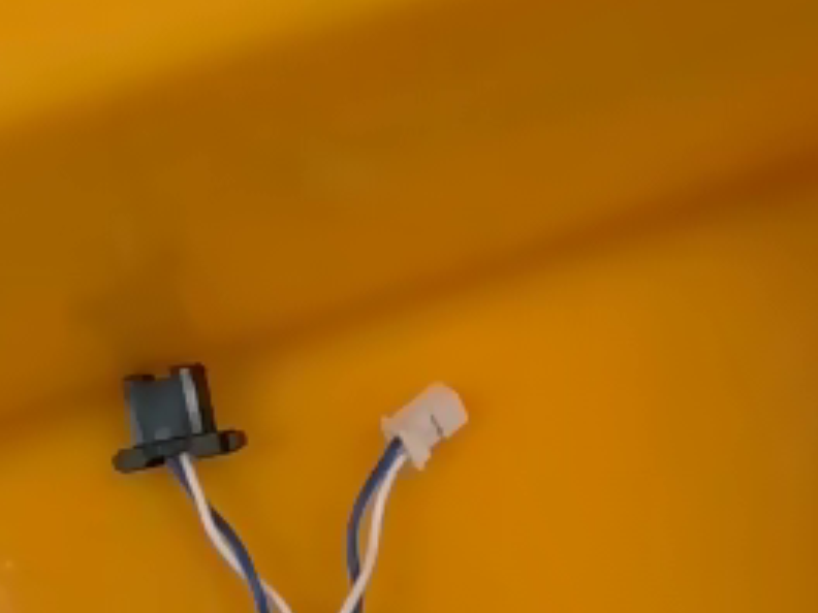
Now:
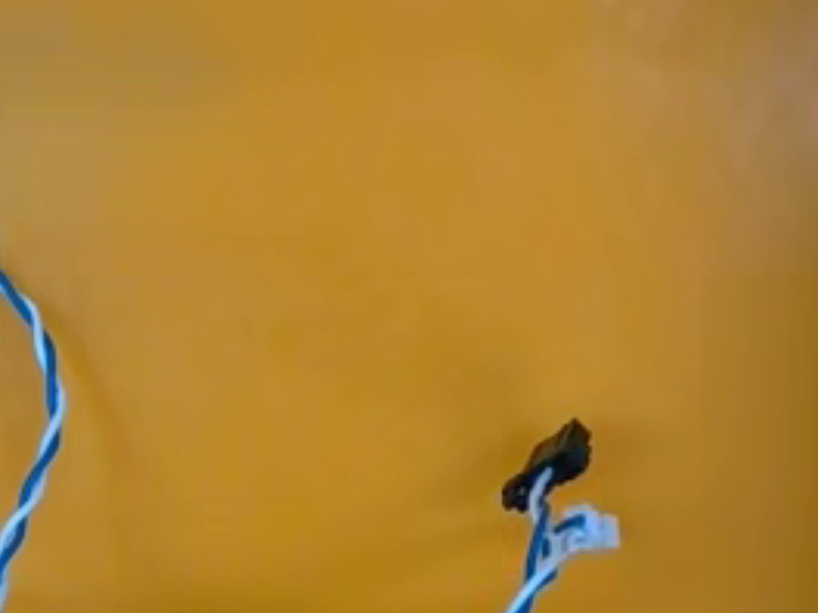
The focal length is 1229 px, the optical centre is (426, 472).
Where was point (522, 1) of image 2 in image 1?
out of view
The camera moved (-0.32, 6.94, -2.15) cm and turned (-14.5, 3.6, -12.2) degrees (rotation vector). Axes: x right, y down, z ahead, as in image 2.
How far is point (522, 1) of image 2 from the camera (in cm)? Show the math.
Same point in image 1: out of view, so can't triangulate
Estimated depth ≈ 16.3 cm
